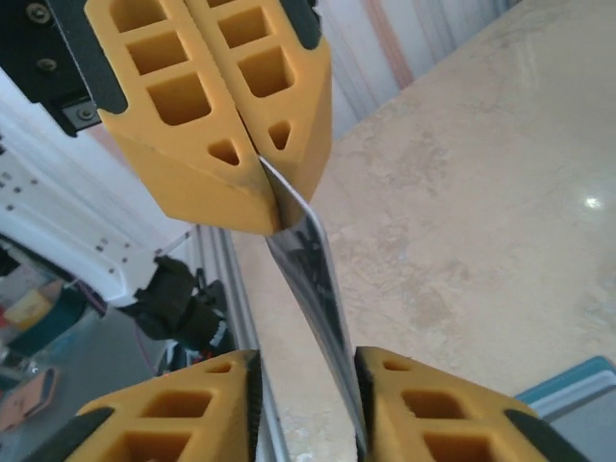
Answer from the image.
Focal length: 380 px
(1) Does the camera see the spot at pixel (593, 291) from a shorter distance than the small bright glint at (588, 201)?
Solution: Yep.
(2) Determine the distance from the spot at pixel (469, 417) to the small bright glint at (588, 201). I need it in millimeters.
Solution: It comes to 409 mm.
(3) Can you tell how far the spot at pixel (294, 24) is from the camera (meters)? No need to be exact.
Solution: 0.08 m or so.
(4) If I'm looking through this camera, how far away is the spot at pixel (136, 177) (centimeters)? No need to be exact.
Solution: Around 72 cm.
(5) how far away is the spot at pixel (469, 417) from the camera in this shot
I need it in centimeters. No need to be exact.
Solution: 6 cm or so.
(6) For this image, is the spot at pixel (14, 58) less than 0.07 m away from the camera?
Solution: Nope.
